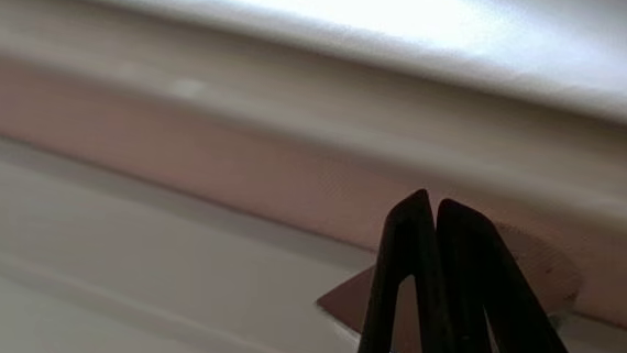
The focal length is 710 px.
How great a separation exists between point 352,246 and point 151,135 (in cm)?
10.1

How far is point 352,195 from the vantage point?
0.29 meters

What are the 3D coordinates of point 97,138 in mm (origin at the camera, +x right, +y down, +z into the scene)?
(-97, -16, 334)

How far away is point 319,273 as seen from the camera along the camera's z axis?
302 millimetres

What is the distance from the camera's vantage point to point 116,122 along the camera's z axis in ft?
1.07

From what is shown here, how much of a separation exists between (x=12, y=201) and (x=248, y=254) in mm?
134

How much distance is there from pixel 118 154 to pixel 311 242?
100 mm

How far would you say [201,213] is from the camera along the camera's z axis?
31.7 cm

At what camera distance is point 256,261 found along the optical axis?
0.32 m

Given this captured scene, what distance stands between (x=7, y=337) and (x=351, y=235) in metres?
0.19

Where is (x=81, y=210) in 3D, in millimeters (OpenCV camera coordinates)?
(-109, 17, 348)

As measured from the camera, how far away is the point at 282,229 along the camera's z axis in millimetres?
306

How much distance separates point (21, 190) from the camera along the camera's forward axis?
1.180ft

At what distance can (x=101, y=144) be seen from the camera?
335mm

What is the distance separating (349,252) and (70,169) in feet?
0.45

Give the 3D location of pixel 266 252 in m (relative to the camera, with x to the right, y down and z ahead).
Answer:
(-0.020, 0.034, 0.309)

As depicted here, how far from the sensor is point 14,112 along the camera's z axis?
348mm
